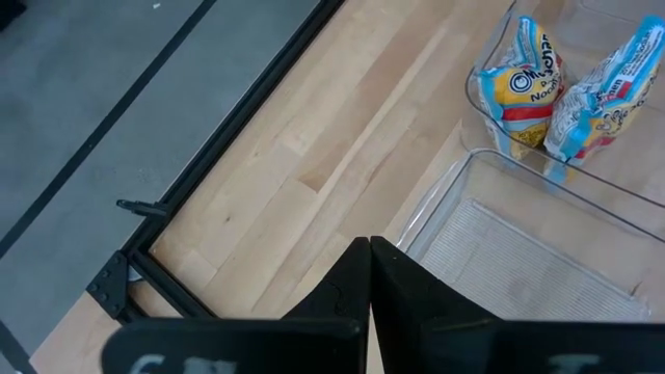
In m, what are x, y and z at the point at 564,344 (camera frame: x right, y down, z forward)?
(0.024, 0.016, 0.035)

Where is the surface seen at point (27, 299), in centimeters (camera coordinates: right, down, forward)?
(-123.8, 43.9, 134.0)

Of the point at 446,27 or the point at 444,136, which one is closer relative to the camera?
the point at 444,136

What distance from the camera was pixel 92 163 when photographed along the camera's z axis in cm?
147.9

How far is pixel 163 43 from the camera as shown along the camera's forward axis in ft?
5.277

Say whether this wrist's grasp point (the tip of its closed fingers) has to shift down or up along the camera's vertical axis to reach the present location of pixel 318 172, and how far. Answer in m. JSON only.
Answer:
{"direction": "up", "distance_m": 0.041}

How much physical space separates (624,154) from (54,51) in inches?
92.10

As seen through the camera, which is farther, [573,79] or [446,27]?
[446,27]

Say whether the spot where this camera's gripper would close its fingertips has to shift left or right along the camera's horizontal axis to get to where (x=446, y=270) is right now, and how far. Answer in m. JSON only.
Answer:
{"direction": "right", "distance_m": 0.111}

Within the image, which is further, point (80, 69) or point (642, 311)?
point (80, 69)

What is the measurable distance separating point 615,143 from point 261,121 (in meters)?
0.429

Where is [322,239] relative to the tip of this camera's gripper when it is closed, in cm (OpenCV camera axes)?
(-2.5, 3.9, 29.2)

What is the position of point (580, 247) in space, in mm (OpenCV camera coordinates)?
(259, 60, 352)

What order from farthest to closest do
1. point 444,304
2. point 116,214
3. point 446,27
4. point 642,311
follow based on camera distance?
point 116,214
point 446,27
point 642,311
point 444,304

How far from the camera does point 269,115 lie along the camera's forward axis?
46.2cm

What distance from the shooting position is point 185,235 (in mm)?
433

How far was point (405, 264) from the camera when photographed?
8.3 cm

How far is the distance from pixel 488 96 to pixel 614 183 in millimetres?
176

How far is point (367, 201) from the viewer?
406 mm

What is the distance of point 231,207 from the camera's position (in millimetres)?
434

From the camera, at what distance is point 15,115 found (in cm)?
164.8

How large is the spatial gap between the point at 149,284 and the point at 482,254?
39.7 cm

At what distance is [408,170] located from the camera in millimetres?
408

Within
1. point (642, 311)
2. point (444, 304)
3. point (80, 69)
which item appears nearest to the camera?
point (444, 304)

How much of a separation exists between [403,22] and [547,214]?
314 millimetres

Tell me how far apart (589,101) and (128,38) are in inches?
77.63

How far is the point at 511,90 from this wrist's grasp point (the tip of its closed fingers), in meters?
0.297
